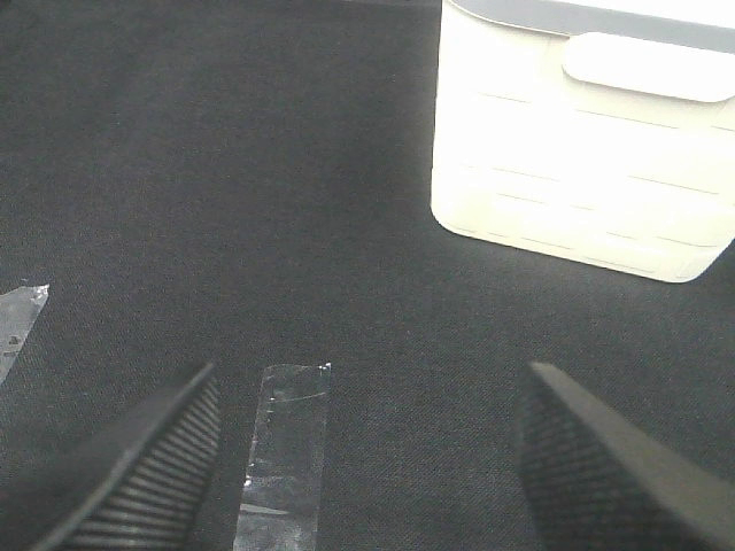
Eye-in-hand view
**Question:** If I wanted my jaws lined up with the white bin at (586,132), how far would I slide sideways?
**Answer:** Right 13.3 centimetres.

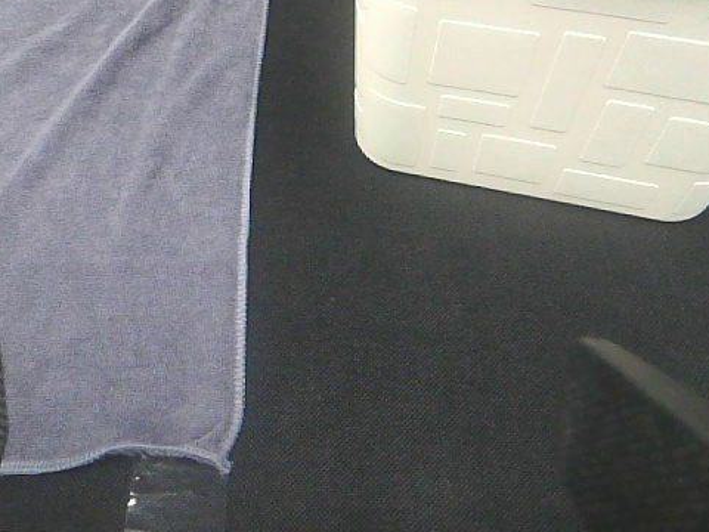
**Question:** If I wanted my jaws lined up with the white bin at (579,73), how far would I slide sideways?
**Answer:** Right 14.7 centimetres.

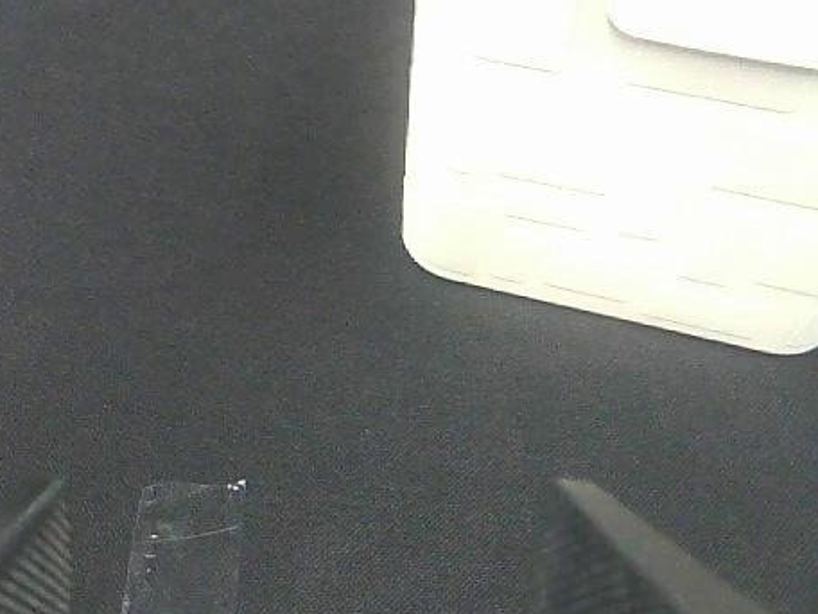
**Question:** If I wanted my jaws lined up with the white bin at (644,131), how far would I slide sideways?
**Answer:** Right 13.5 centimetres.

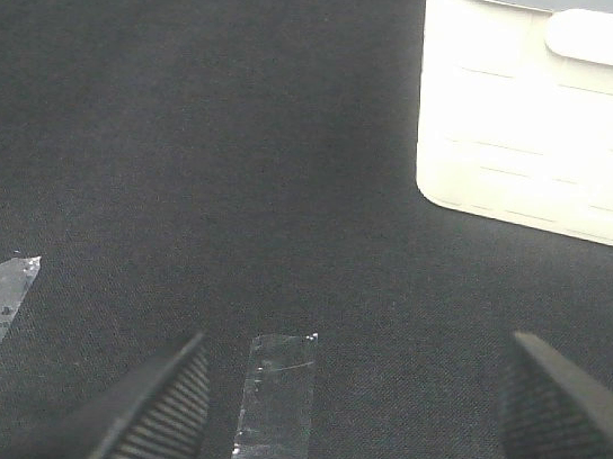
**Question:** If I wanted my jaws lined up with the white bin at (568,115), how far would I slide sideways?
**Answer:** Right 13.5 centimetres.

